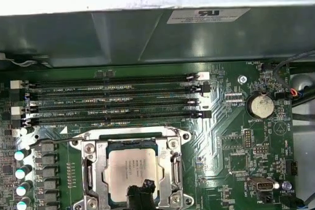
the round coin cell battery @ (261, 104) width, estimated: 0.023 metres
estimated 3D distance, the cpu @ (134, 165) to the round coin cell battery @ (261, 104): 0.120 metres
